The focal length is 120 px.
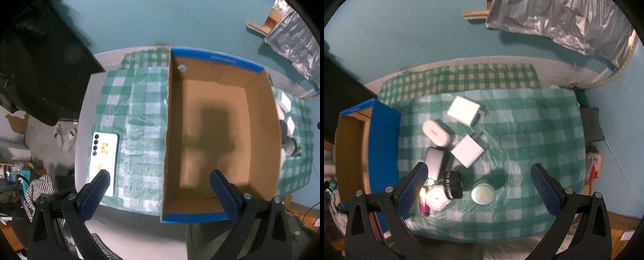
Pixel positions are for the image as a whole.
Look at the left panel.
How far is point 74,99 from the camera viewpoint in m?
0.630

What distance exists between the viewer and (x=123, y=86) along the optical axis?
30.6 centimetres

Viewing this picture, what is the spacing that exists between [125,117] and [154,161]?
0.128 meters

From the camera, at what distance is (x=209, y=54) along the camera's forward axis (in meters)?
0.185

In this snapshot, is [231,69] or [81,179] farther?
[81,179]

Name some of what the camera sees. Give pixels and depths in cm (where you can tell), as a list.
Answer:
- open cardboard box [260,124]: 21.4 cm
- phone [104,158]: 27.6 cm
- teal wall [160,20]
- checked cloth [140,120]: 28.7 cm

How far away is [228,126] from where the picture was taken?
26.4cm

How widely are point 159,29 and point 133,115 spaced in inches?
23.29

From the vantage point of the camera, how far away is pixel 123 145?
0.925 feet

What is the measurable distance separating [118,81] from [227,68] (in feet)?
0.933

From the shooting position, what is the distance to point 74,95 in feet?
2.039

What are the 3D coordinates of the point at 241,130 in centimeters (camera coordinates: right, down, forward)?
(21.0, -1.1, 25.9)

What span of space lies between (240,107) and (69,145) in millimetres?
1379

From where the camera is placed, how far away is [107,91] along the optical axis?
309 mm

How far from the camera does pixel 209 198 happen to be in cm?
24.3

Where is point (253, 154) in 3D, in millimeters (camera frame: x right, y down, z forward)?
(236, 48, 236)

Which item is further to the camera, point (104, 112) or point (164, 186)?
point (104, 112)

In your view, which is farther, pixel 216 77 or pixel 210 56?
pixel 216 77
